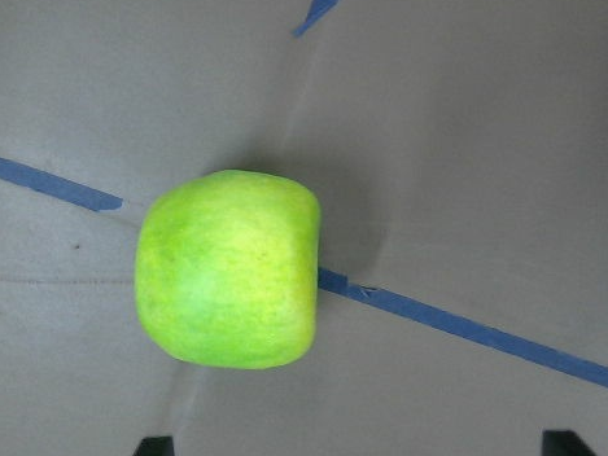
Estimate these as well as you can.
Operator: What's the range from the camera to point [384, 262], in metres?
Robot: Roughly 0.28 metres from the viewpoint.
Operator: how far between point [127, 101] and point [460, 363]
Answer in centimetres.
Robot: Straight line: 20 centimetres.
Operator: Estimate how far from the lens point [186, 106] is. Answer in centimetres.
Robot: The camera is 26 centimetres from point [186, 106].
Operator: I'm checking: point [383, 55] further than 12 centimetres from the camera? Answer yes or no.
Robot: Yes
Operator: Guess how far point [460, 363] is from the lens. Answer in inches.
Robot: Maybe 12 inches.
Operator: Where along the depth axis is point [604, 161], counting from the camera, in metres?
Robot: Close to 0.27 metres.
